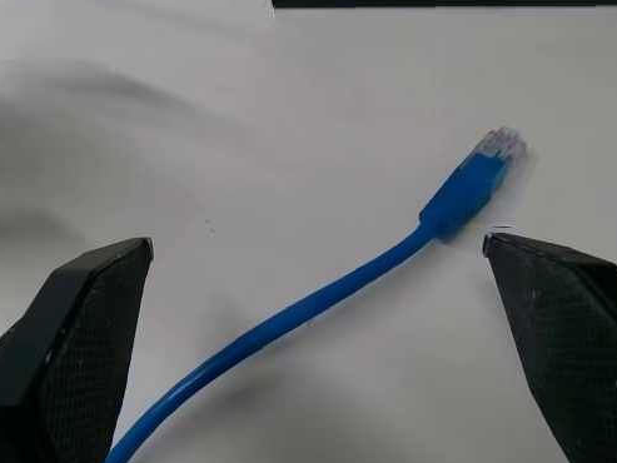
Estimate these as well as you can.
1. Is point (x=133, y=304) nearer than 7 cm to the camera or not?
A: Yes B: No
B
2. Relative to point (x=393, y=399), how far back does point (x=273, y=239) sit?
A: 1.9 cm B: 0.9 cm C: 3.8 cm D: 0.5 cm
C
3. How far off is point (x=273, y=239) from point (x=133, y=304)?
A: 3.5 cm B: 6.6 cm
B
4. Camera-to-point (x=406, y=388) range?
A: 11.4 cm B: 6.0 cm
A
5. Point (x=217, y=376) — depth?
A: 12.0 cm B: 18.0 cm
A
